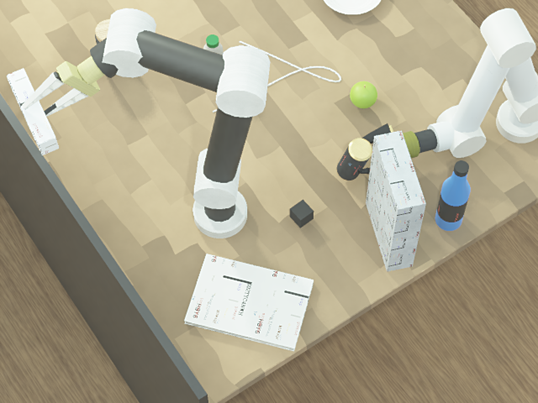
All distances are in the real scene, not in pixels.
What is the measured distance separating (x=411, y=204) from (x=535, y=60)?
1695 millimetres

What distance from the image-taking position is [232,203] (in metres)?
2.661

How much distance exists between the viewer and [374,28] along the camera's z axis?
3.064 m

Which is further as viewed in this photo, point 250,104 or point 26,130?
point 26,130

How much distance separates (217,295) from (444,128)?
24.80 inches

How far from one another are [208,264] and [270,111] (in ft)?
1.398

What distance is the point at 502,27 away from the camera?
254.9 cm

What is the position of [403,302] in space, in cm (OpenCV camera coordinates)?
(38.5, 29.1, 363.1)

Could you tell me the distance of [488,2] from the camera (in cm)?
414.5

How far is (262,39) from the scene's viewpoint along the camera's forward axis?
305.1cm

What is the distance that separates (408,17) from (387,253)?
68.1 centimetres

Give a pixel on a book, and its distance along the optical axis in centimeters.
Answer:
(249, 302), 270.0 centimeters

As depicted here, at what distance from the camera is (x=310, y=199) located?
111.71 inches

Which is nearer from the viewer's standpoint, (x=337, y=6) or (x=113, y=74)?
(x=113, y=74)

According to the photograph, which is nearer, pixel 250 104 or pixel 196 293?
pixel 250 104

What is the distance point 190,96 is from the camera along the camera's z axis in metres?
2.972

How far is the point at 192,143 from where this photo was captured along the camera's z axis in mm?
2909

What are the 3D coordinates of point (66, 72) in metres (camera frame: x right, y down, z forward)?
(-0.388, -0.248, 2.428)

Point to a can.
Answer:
(354,159)
